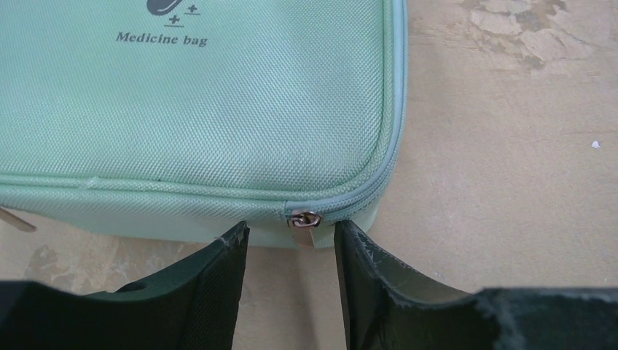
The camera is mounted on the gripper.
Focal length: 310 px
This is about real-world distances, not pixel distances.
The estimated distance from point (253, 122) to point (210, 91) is 0.030 metres.
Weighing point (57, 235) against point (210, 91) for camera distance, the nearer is point (210, 91).
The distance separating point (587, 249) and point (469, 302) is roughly 0.224 metres.
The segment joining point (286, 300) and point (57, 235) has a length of 0.184 metres.
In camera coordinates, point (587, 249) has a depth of 0.201 metres.
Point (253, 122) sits 0.149 metres from the camera.
